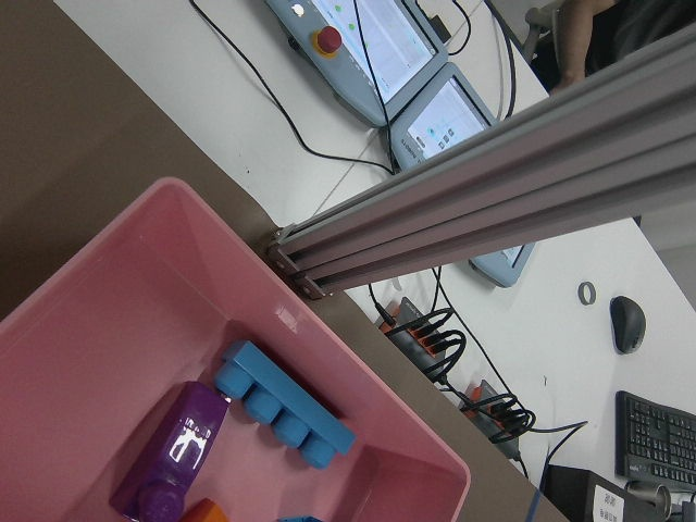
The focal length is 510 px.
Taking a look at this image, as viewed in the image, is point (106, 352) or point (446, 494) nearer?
point (106, 352)

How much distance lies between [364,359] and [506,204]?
10.29 inches

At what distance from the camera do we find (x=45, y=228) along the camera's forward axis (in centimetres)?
34.5

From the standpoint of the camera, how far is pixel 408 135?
690 mm

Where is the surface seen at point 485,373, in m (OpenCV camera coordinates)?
(0.199, 0.159, 0.734)

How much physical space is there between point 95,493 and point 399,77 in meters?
0.598

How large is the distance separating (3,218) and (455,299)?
1.825ft

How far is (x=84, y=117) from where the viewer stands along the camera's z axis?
0.375m

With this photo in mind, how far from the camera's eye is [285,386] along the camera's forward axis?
398 millimetres

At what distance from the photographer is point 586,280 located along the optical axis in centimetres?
93.8

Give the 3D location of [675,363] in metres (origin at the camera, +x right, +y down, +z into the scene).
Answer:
(0.706, 0.215, 1.087)

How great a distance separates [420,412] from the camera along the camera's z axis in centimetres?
51.5

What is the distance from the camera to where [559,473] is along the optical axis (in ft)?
2.478

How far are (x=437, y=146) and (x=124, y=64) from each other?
16.28 inches

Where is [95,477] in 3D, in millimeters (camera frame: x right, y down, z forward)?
(-170, 144, 338)

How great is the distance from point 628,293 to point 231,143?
85.3 cm

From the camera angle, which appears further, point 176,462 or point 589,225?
point 176,462

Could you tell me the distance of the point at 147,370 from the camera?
0.369m

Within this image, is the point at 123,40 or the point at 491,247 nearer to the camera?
the point at 491,247

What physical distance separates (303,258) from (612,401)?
762mm

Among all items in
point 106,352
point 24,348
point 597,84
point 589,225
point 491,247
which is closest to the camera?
point 597,84

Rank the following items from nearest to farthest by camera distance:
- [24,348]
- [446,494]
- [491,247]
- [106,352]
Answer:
[491,247]
[24,348]
[106,352]
[446,494]

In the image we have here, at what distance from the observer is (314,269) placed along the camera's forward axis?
0.423 metres
